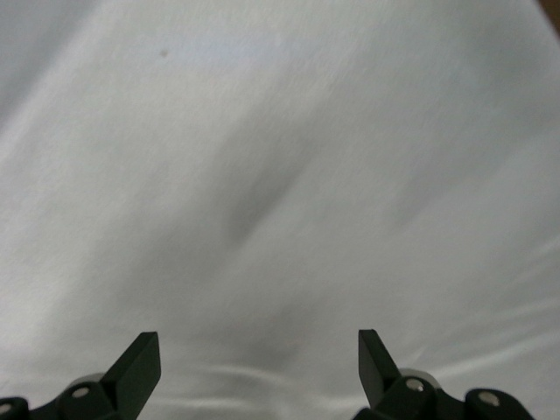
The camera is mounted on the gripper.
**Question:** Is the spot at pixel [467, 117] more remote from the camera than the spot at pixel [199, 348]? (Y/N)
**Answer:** N

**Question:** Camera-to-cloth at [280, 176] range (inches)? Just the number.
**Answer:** 7.8

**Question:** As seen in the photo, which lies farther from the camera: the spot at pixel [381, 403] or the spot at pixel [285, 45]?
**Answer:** spot at pixel [285, 45]

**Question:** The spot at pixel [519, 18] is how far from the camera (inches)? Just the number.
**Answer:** 7.1

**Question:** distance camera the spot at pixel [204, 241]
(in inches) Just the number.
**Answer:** 8.1

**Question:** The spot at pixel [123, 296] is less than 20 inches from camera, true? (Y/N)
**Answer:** Y

